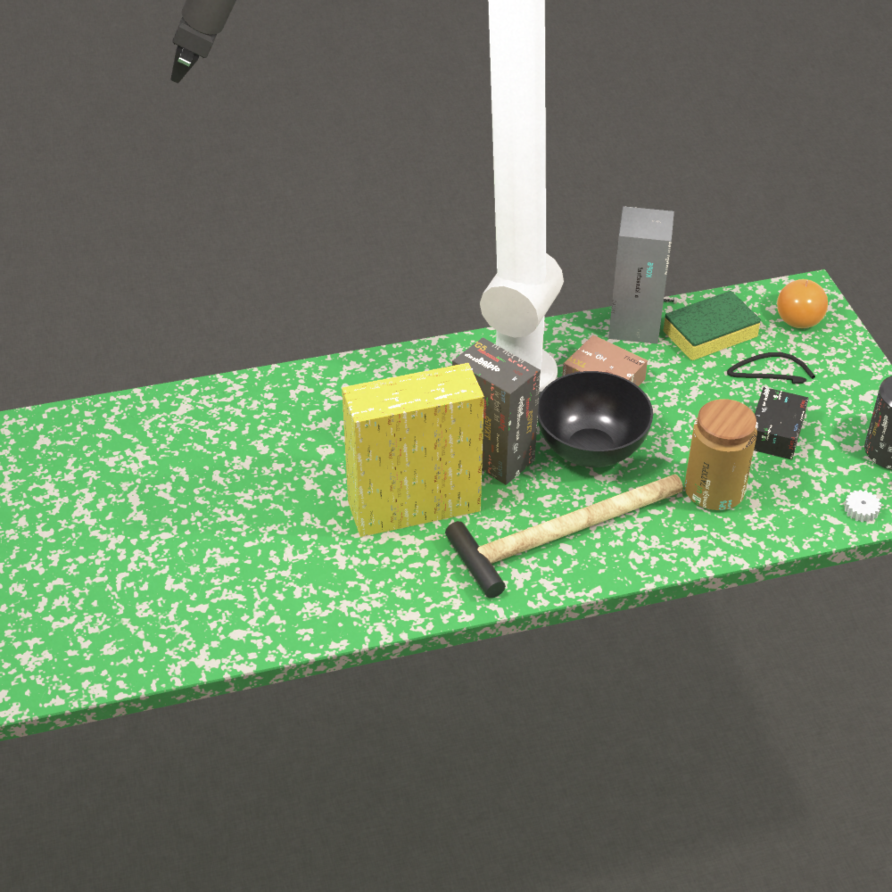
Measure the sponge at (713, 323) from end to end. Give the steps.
True size ≈ 12.2 cm
Edge pixels: (671, 339), (751, 311)
Size in the image = √((751 - 671)² + (339 - 311)²) = 85 px
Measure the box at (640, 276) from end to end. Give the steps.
True size ≈ 19.3 cm
Edge pixels: (634, 341), (648, 209)
Size in the image = √((648 - 634)² + (341 - 209)²) = 133 px
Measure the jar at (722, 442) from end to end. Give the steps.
True size ≈ 14.3 cm
Edge pixels: (709, 509), (731, 399)
Size in the image = √((731 - 709)² + (509 - 399)²) = 112 px
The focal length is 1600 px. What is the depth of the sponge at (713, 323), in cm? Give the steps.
Depth = focal length × true size / size in the image = 1600 × 12.2 / 85 = 229.6 cm
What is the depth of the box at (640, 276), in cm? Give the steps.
Depth = focal length × true size / size in the image = 1600 × 19.3 / 133 = 232.2 cm
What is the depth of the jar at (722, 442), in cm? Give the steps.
Depth = focal length × true size / size in the image = 1600 × 14.3 / 112 = 204.3 cm
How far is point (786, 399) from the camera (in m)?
2.12
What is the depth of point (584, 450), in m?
2.02
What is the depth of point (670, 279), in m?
3.64
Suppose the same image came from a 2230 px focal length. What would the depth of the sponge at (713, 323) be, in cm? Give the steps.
Depth = focal length × true size / size in the image = 2230 × 12.2 / 85 = 320.1 cm
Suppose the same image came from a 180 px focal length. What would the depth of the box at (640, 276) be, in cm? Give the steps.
Depth = focal length × true size / size in the image = 180 × 19.3 / 133 = 26.1 cm
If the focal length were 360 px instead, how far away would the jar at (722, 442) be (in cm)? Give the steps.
Depth = focal length × true size / size in the image = 360 × 14.3 / 112 = 46.0 cm
